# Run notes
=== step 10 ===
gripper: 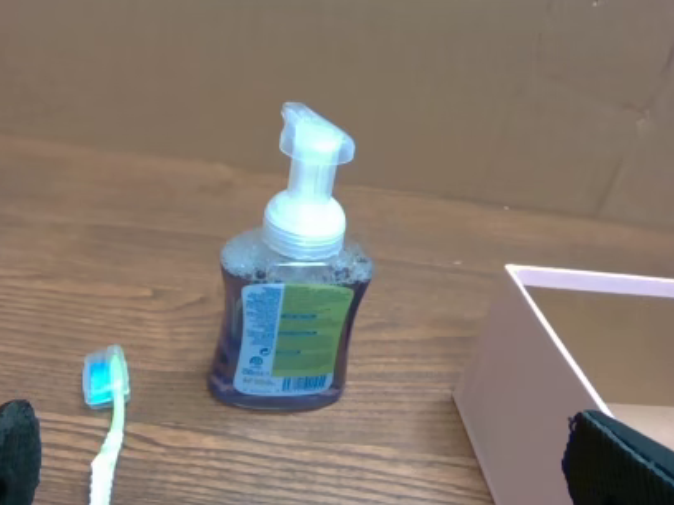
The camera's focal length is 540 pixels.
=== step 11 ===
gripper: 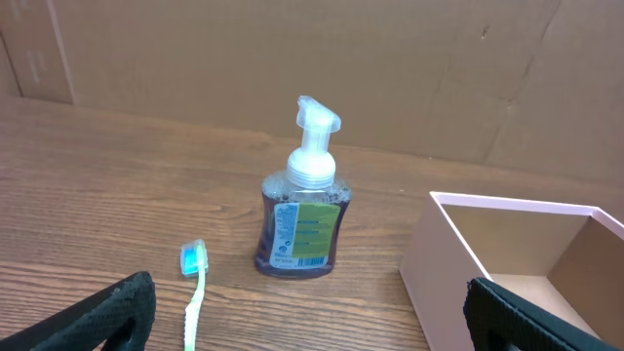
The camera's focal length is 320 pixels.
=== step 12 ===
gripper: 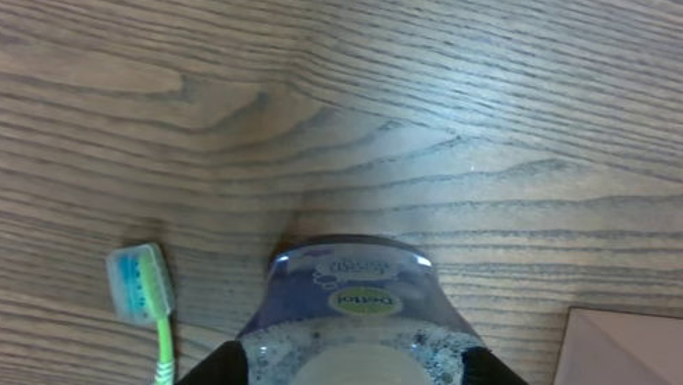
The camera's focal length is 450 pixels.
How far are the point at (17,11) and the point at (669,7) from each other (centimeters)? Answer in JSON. {"estimate_cm": 29.9}
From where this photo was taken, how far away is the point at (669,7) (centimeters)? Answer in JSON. {"estimate_cm": 20.5}
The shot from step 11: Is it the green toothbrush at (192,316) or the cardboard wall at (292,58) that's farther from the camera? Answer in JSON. {"estimate": "cardboard wall"}
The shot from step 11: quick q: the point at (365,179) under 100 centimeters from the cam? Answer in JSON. {"estimate": true}
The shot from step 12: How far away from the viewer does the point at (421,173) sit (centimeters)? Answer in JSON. {"estimate_cm": 21.7}
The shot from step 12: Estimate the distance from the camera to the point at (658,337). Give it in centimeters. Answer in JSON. {"estimate_cm": 20.1}
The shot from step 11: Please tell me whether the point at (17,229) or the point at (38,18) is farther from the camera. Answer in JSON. {"estimate": "point at (38,18)"}
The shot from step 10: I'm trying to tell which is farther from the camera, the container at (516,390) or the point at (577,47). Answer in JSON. {"estimate": "point at (577,47)"}
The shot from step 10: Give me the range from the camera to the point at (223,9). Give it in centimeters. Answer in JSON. {"estimate_cm": 51.4}
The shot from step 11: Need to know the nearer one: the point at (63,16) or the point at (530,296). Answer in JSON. {"estimate": "point at (530,296)"}
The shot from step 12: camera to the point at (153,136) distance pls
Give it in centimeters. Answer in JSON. {"estimate_cm": 21.5}
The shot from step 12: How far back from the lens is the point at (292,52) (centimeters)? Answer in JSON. {"estimate_cm": 20.9}
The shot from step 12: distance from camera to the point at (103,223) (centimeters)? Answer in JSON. {"estimate_cm": 22.2}
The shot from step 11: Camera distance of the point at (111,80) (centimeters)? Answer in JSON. {"estimate_cm": 56.2}
